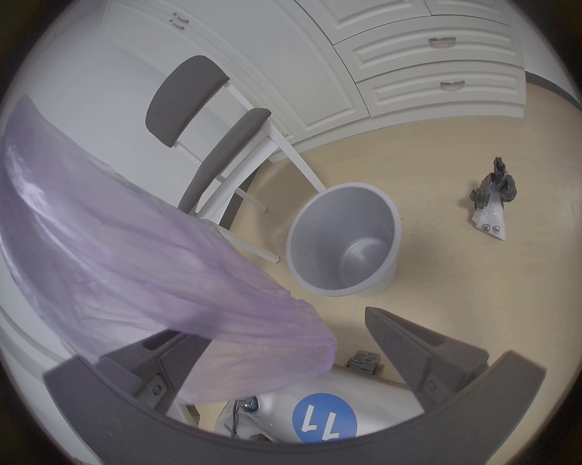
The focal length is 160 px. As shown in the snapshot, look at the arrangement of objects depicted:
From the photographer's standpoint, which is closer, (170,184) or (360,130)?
(360,130)

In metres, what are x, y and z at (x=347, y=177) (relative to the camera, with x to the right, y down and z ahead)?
(0.244, -0.243, 0.643)

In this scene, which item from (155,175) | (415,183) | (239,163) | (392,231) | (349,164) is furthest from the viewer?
(155,175)

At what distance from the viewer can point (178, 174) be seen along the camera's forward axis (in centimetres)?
87.1

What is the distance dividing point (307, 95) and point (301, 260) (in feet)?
2.470

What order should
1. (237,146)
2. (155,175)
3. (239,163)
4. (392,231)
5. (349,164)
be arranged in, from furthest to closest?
(155,175)
(349,164)
(239,163)
(237,146)
(392,231)

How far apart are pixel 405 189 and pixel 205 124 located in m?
1.332

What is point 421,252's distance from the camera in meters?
0.352

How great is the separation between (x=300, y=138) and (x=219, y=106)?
0.545 m

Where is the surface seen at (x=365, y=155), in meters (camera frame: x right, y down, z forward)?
(0.335, -0.351, 0.630)

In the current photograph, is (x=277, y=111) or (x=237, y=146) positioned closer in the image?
(x=237, y=146)

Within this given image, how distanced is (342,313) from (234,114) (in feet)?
3.755

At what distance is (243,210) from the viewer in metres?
1.141

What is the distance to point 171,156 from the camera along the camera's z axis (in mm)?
820

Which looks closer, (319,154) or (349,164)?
(349,164)

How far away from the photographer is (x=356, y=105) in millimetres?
566

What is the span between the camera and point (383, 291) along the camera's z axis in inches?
14.92

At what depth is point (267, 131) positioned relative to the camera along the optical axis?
321 mm

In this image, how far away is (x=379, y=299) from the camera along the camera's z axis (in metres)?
0.378

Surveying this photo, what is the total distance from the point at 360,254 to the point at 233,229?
91.4cm

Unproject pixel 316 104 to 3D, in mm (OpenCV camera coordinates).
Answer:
(121, -623, 630)

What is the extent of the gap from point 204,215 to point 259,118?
300 millimetres

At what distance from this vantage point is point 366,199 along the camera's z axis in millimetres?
303
